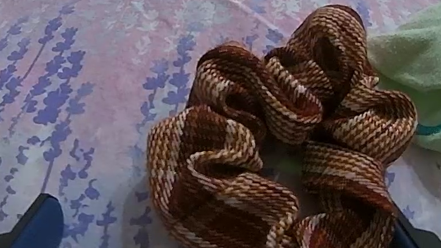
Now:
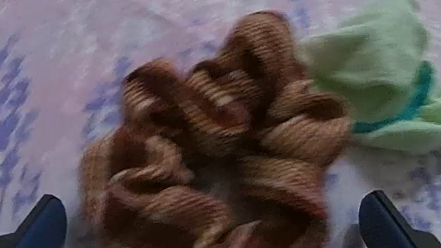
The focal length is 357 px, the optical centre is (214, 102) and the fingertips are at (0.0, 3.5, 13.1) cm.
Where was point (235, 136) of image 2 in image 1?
[311, 125]
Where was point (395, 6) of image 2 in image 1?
out of view
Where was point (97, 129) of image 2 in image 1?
[158, 107]
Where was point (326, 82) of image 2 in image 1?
[388, 82]
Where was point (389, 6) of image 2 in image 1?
out of view
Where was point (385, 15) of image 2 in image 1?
out of view
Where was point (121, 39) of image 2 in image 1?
[184, 19]
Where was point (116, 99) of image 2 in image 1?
[178, 79]
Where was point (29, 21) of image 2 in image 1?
out of view
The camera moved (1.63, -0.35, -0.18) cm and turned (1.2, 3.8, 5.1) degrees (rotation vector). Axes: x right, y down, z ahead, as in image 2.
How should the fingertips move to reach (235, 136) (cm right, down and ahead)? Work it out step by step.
Same point in image 1: (311, 125)
Lens distortion: small
Corrected for the turn = (311, 125) rotated by (-1.2, -3.8, -5.1) degrees = (288, 125)
Shift in x = 288 - 235 = 53 px
Pixels from centre = 288 - 214 = 74 px
Depth = (focal length * move right - pixels from centre * move ahead) / shift = (357 * 1.63 - 74 * (-0.18)) / 53 = (581.91 - (-13.32)) / 53 = 595.23 / 53 = 11.2 cm
Right of the camera = (x - centre x) * depth / focal length = (235 - 214) * 11.2 / 357 = 0.7 cm
Down from the camera = (y - centre y) * depth / focal length = (136 - 102) * 11.2 / 357 = 1.1 cm
From the fingertips = (right, down, depth) - fingertips = (0.7, 1.1, 11.2) - (0.0, 3.5, 13.1) = (0.7, -2.4, -1.9) cm
Would the fingertips close on that exact spot? no
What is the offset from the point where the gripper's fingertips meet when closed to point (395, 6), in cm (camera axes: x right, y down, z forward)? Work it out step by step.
Same point in image 1: out of view, so can't triangulate
Depth by eye ≈ 14.3 cm
Right of the camera ≈ 8.2 cm
Down from the camera ≈ -4.3 cm
From the fingertips = (right, down, depth) - fingertips = (8.2, -4.3, 14.3) - (0.0, 3.5, 13.1) = (8.2, -7.8, 1.2) cm
Would the fingertips close on that exact spot? no
